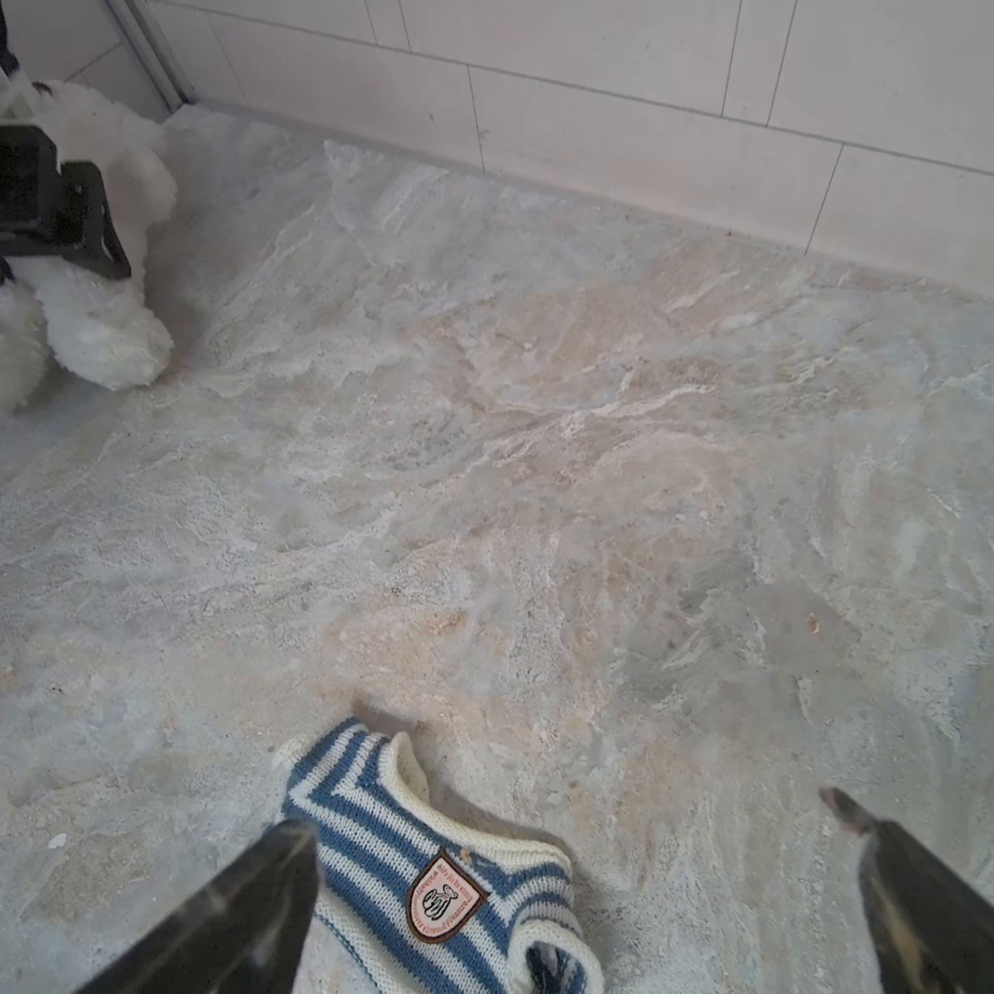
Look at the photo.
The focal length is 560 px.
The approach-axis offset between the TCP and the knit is 11.3 cm.
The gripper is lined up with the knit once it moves 6.2 cm to the left and 19.3 cm down.
